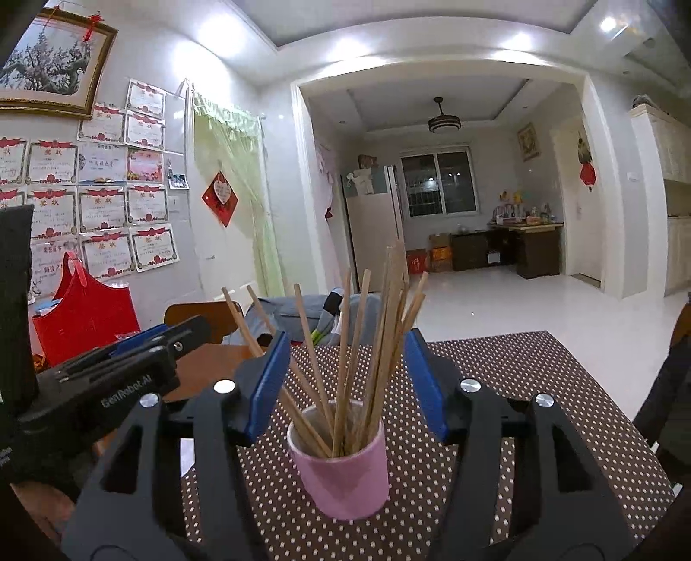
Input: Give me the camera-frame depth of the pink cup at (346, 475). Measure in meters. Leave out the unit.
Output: 0.16
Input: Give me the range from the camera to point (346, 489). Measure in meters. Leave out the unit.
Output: 0.16
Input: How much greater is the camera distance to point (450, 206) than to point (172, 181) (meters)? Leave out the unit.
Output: 3.19
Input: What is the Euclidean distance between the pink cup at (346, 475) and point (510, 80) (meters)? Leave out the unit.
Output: 3.77
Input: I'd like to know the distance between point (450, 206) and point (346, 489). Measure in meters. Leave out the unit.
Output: 4.72
